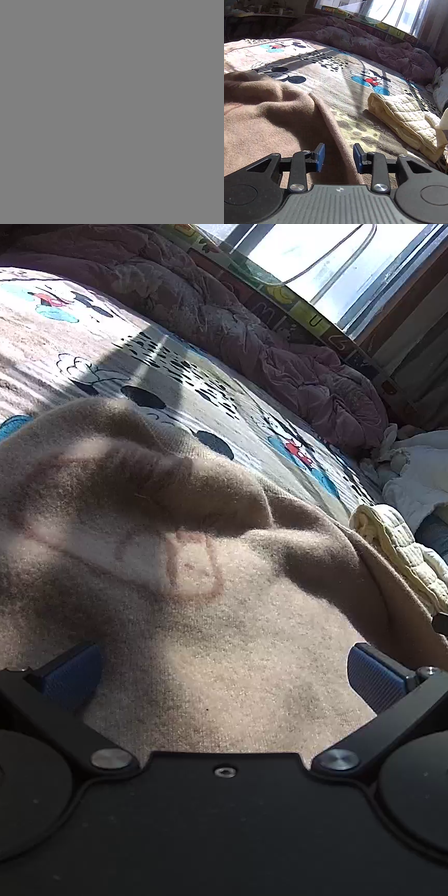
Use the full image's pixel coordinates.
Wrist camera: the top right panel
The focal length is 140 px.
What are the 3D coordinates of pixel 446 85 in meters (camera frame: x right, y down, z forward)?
(0.722, -0.178, 0.717)

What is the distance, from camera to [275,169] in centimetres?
7.3

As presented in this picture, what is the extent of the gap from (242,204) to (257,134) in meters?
0.205

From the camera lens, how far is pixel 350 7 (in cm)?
131.6

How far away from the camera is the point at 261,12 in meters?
1.283

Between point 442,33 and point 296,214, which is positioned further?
point 442,33

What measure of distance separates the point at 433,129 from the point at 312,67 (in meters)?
0.509

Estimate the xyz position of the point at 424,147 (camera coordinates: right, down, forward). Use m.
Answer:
(0.231, 0.092, 0.314)

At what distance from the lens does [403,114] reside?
37.5 centimetres

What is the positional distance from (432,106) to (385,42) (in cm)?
94.2

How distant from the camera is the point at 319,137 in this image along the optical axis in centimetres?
24.8

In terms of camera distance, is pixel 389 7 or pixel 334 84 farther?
pixel 389 7

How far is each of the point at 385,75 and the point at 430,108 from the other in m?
0.365

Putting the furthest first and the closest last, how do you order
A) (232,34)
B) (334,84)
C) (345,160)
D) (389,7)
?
(389,7)
(232,34)
(334,84)
(345,160)

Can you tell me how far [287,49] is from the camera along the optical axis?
77.1 centimetres

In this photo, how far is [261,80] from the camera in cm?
31.4

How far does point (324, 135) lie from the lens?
0.814 feet
